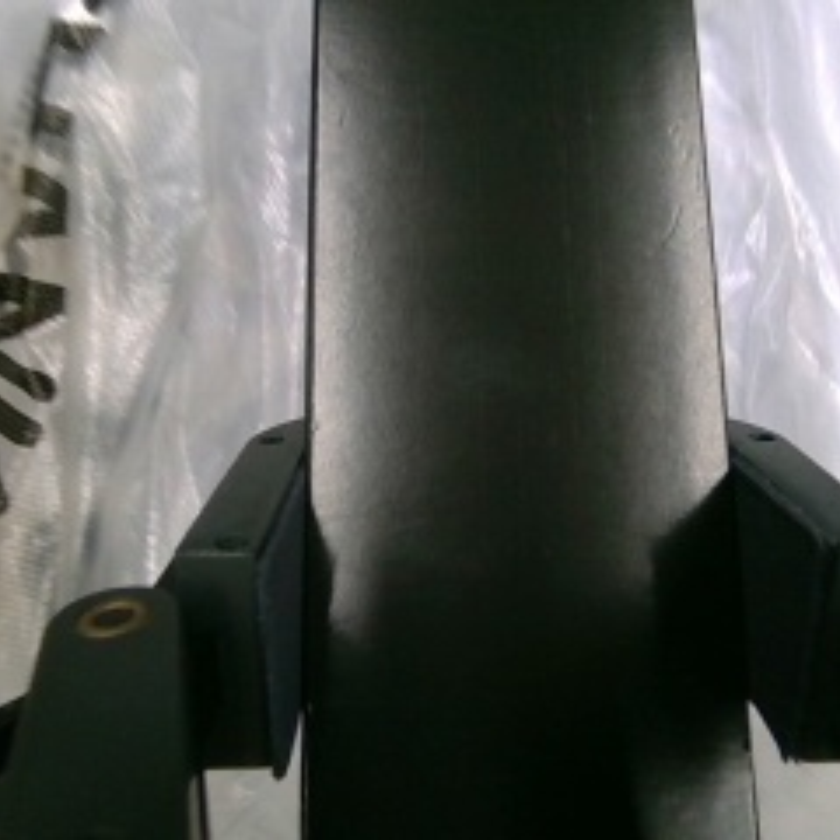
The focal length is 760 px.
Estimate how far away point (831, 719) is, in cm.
6.6
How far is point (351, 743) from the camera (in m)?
0.071
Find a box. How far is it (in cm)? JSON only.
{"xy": [512, 316], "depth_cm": 7.8}
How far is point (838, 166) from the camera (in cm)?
18.7
